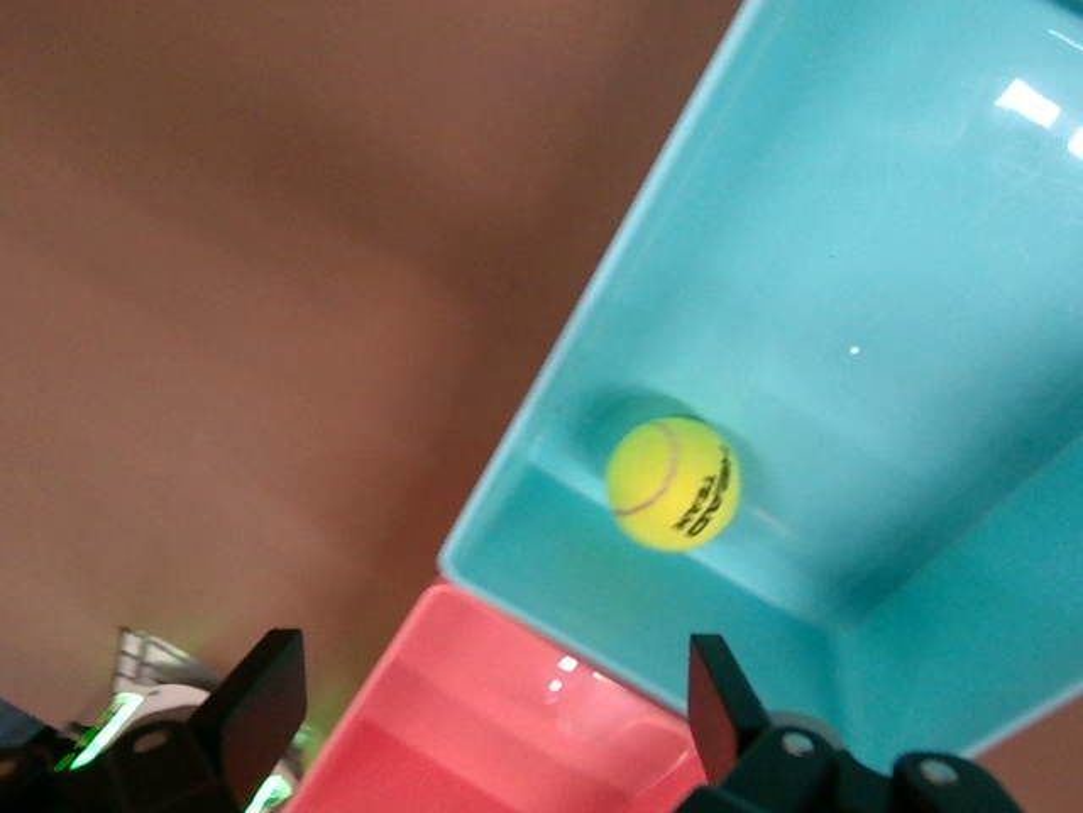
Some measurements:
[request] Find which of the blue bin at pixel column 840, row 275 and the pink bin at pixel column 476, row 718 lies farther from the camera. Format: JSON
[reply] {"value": "pink bin"}
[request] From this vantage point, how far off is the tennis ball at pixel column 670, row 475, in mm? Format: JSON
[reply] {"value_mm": 303}
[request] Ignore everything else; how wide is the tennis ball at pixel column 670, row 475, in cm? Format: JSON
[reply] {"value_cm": 6.4}
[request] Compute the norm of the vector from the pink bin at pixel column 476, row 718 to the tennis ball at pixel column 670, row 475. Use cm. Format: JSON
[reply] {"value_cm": 32.6}
